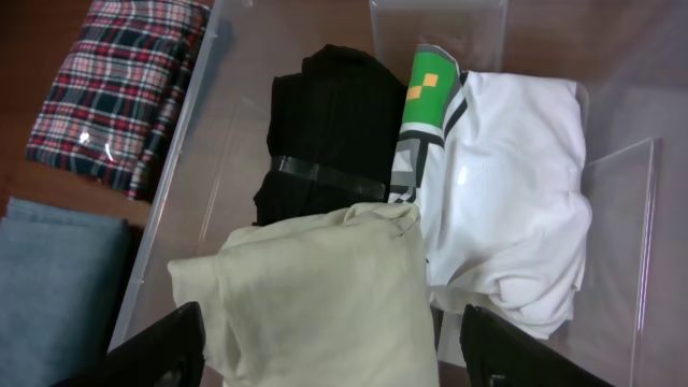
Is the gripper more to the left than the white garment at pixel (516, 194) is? Yes
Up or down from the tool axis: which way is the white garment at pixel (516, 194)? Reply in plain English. Move down.
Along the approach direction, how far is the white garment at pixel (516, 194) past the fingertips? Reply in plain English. It's 13.8 cm.
